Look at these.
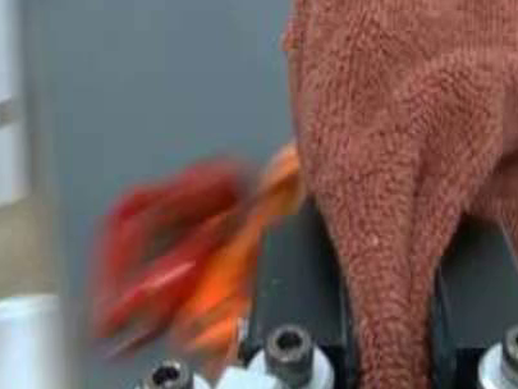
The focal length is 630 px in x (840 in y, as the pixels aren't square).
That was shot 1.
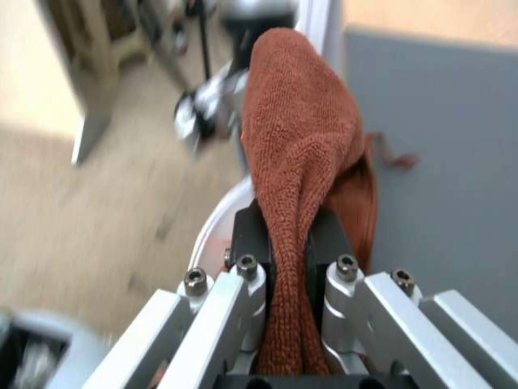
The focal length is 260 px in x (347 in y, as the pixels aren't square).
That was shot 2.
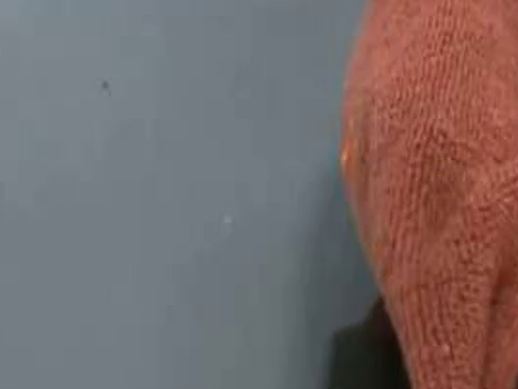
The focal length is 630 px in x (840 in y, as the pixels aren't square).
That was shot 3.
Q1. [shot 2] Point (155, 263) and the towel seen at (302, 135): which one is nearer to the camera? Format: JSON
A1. {"value": "towel seen at (302, 135)"}

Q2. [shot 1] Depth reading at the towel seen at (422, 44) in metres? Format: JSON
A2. {"value_m": 0.118}

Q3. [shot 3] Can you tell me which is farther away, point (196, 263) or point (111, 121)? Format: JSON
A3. {"value": "point (111, 121)"}

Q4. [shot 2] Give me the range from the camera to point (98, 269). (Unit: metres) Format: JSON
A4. {"value_m": 1.010}

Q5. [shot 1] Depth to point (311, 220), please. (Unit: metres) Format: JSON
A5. {"value_m": 0.119}

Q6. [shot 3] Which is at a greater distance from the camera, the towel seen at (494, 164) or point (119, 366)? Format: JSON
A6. {"value": "point (119, 366)"}

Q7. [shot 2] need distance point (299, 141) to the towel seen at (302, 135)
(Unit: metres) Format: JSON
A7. {"value_m": 0.004}

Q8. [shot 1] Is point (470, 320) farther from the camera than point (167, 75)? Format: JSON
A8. {"value": false}

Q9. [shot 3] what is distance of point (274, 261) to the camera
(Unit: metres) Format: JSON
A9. {"value_m": 0.229}

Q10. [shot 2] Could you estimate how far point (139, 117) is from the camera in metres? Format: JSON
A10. {"value_m": 1.495}

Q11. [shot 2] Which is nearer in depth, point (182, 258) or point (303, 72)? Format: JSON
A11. {"value": "point (303, 72)"}

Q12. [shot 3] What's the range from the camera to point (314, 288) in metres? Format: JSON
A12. {"value_m": 0.217}

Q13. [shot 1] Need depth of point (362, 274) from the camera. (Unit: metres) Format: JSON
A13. {"value_m": 0.100}

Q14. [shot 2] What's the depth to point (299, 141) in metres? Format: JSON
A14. {"value_m": 0.120}

